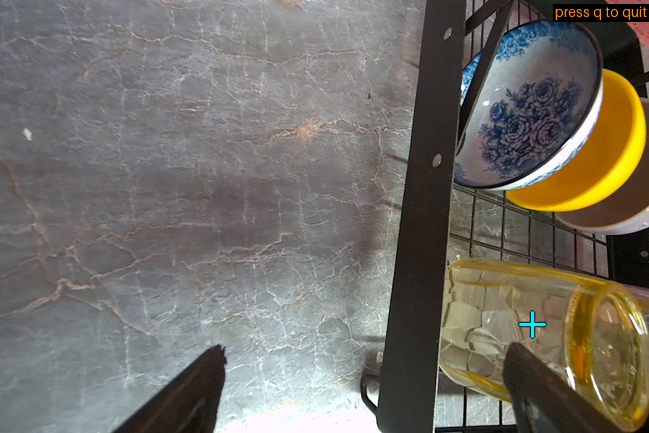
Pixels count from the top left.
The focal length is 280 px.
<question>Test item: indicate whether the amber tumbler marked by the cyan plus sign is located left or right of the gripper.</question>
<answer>Right</answer>
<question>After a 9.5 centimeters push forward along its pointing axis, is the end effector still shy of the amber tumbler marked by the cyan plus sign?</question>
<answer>No</answer>
